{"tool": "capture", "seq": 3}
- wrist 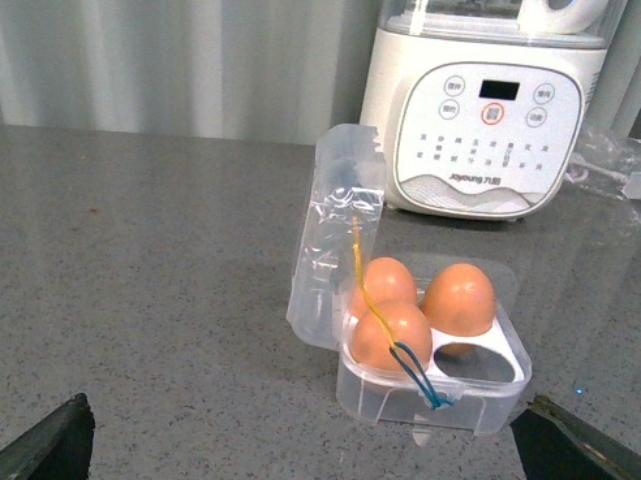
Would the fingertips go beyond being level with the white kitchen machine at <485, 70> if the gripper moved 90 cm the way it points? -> Yes
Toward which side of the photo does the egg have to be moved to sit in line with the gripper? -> Left
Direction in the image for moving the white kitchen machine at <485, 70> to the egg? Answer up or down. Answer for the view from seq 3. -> Down
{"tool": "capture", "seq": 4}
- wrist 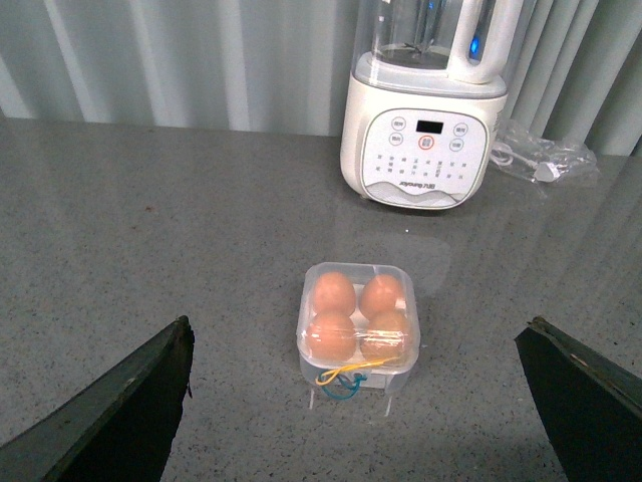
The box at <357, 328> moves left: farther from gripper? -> No
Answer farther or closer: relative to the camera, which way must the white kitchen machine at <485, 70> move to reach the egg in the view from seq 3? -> Closer
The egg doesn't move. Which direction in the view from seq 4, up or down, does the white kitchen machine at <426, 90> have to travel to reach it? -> Down
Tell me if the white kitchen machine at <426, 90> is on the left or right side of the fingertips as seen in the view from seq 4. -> Right
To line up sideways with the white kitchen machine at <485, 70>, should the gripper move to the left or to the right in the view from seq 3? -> Right
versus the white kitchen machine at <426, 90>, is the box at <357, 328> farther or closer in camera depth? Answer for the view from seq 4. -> Closer
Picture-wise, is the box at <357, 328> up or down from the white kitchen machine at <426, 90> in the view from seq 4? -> Down
